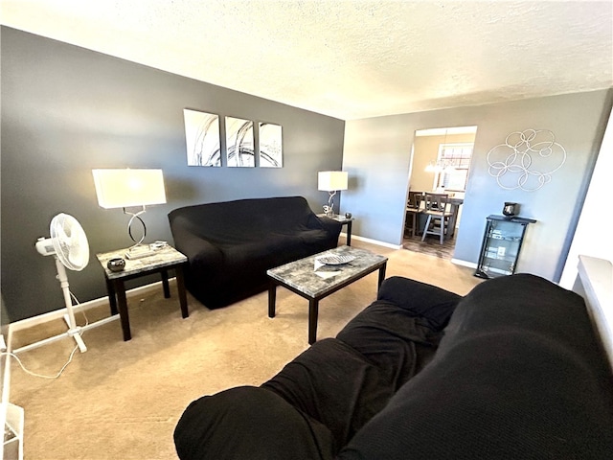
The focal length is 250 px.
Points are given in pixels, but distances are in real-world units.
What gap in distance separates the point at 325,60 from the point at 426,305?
84.9 inches

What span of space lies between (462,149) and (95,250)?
771 cm

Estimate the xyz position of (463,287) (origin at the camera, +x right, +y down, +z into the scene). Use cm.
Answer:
(190, 70, 299)

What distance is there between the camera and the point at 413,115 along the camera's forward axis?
13.0 ft

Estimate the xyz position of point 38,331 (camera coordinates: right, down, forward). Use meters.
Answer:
(-2.19, 0.83, 2.02)

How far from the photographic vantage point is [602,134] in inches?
104

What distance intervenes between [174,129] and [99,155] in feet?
2.49

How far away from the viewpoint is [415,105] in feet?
11.7

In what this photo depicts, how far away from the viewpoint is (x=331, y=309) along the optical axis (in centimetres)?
243

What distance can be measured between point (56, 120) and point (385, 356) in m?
2.97

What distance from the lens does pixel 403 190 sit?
423 centimetres

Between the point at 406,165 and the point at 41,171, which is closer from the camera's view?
the point at 41,171

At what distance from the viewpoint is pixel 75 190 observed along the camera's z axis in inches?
84.8

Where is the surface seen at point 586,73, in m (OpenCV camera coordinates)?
(2.52, -1.41, 2.22)

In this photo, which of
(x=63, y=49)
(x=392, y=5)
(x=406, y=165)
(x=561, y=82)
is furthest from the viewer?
(x=406, y=165)

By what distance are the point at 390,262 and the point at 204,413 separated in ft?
11.1

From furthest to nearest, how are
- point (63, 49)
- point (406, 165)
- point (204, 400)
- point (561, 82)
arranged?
point (406, 165), point (561, 82), point (63, 49), point (204, 400)

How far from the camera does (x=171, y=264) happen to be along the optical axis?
208 cm

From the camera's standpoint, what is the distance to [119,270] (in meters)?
1.83

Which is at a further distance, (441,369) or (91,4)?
(91,4)

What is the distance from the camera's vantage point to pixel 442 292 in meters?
1.63

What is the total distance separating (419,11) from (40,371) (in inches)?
130

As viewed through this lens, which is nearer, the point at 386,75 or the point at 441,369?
the point at 441,369
